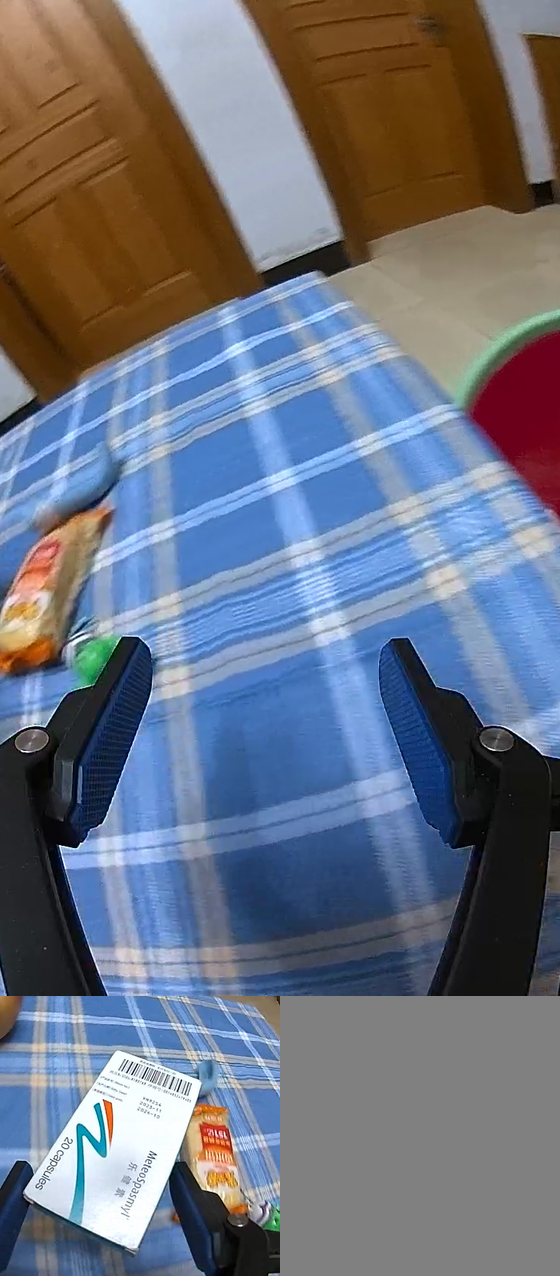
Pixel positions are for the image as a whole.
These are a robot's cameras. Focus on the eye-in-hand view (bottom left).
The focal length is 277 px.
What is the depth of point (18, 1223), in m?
0.090
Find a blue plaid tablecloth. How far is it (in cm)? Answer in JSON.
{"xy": [0, 1122], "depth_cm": 18.4}
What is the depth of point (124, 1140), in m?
0.113
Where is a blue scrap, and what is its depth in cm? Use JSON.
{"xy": [207, 1073], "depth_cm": 23.6}
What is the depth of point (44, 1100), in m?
0.203
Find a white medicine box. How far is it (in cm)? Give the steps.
Location: (112, 1149)
Edge pixels: (73, 1113), (174, 1162)
Size in the image = √((174 - 73)² + (1162 - 1113)²) = 112 px
True size ≈ 4.8 cm
Depth = focal length · true size / size in the image = 277 · 4.8 / 112 = 11.9 cm
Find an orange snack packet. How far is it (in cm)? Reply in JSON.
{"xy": [213, 1158], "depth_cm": 17.2}
